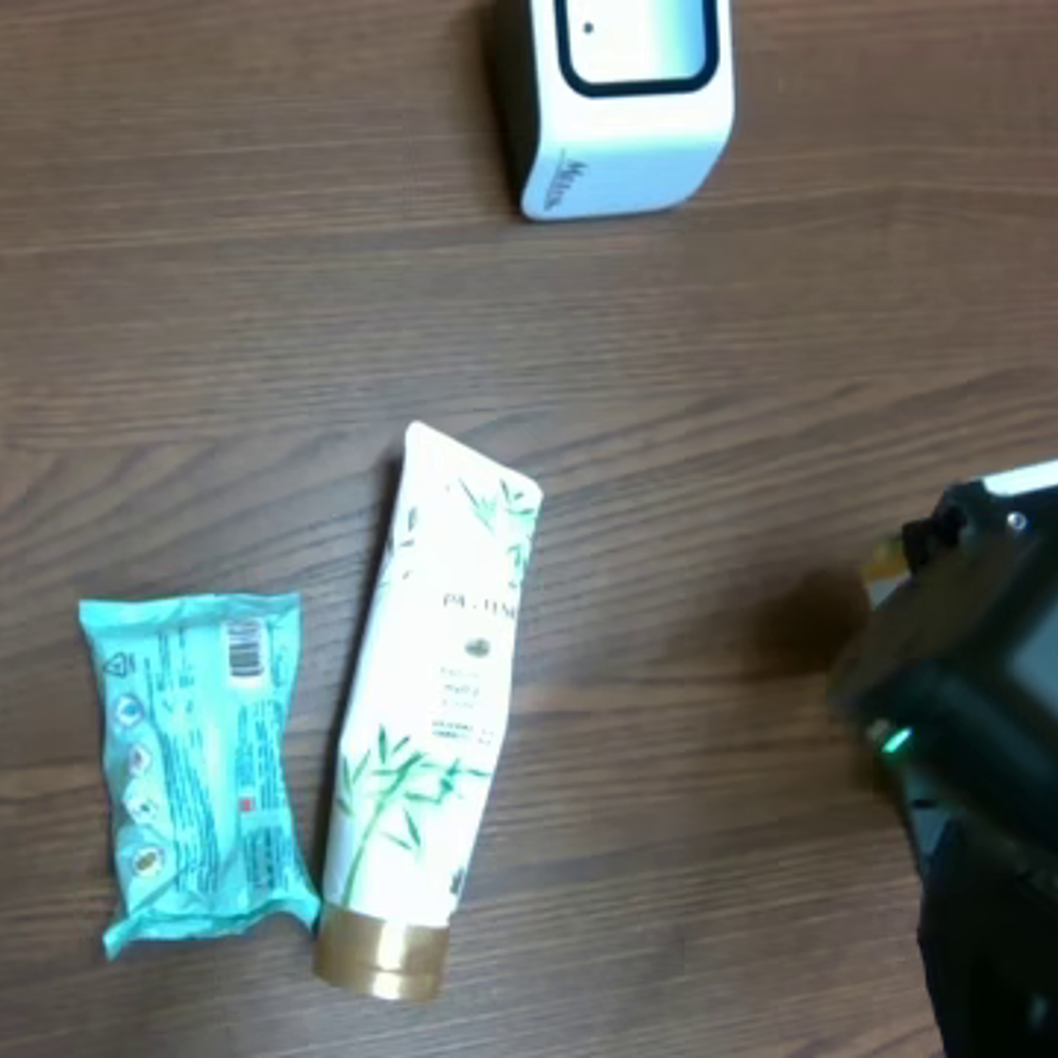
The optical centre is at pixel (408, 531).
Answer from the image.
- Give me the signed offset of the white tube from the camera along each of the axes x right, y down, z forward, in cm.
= (0.7, 7.2, 36.5)
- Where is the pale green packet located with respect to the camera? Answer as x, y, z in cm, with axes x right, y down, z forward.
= (-8.0, 4.8, 36.5)
